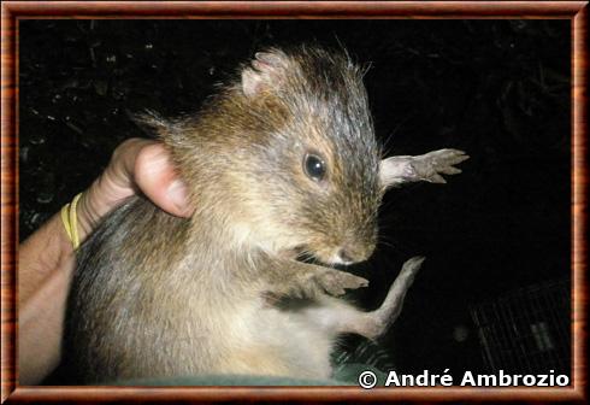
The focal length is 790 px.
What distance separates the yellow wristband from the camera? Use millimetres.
Roughly 392 millimeters.
